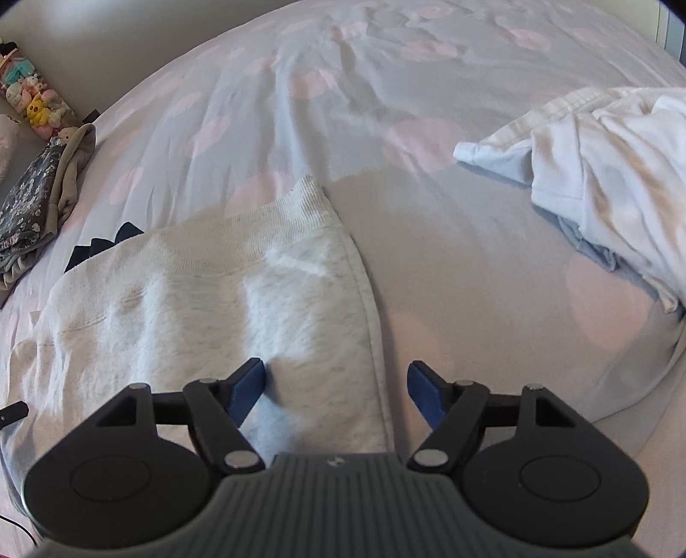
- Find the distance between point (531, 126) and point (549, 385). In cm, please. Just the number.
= 18.9
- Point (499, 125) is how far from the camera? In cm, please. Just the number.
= 22.3
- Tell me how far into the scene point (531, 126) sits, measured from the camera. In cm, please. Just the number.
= 19.8
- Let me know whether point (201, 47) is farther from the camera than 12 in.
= Yes
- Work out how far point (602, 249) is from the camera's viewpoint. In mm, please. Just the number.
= 154
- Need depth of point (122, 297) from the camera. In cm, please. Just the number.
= 21.7
